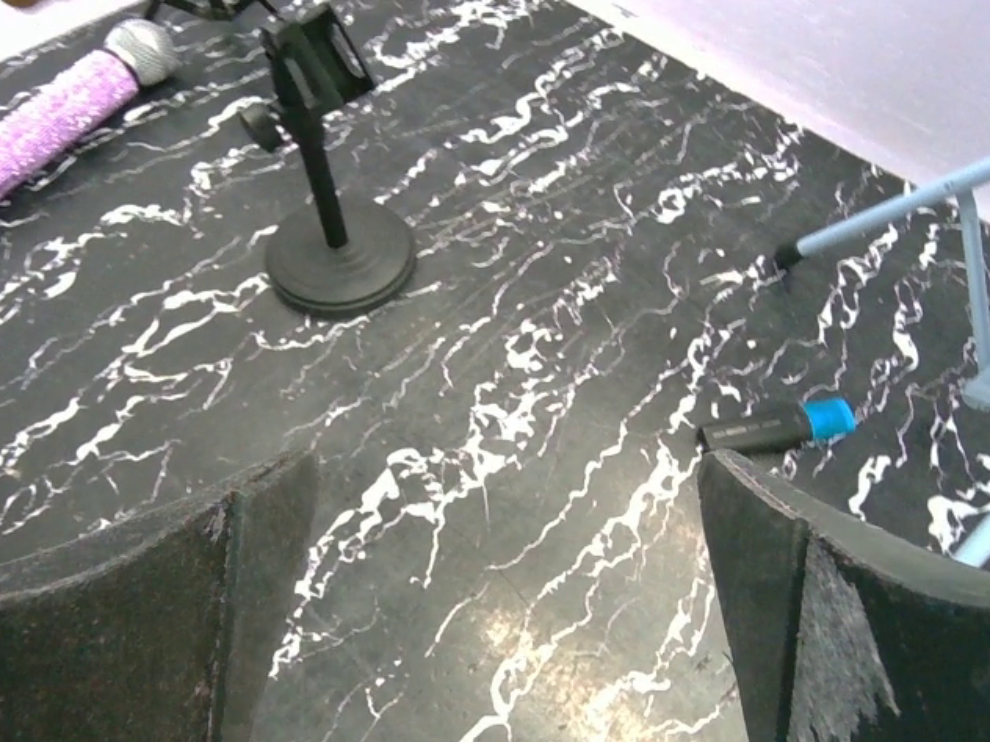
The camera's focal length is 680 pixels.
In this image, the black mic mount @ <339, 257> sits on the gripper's left.
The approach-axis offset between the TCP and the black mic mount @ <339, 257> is 31.4 centimeters.
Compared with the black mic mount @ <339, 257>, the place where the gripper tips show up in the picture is lower.
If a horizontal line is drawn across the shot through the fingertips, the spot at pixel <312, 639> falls below it.
